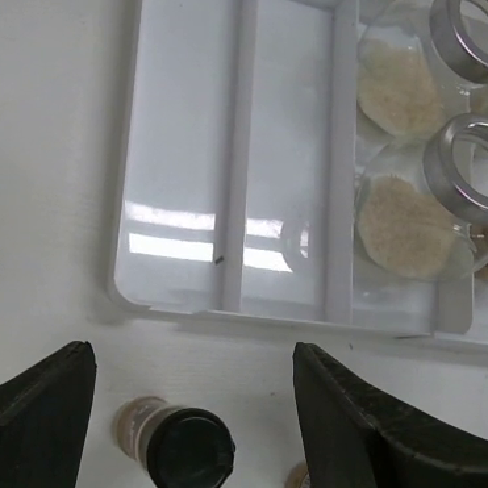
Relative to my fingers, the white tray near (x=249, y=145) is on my right.
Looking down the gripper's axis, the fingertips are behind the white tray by nine inches.
